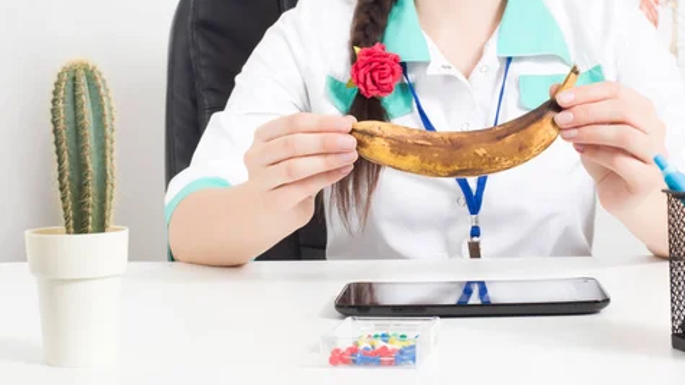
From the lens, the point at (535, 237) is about 55.8 inches away.
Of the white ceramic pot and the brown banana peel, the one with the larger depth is the brown banana peel.
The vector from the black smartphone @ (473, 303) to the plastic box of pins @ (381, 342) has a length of 5.1 inches.
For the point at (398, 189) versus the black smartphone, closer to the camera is the black smartphone.
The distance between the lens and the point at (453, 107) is 55.8 inches.
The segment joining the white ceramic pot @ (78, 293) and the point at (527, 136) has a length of 14.9 inches.
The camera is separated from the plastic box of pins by 33.8 inches.
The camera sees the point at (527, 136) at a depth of 42.6 inches.
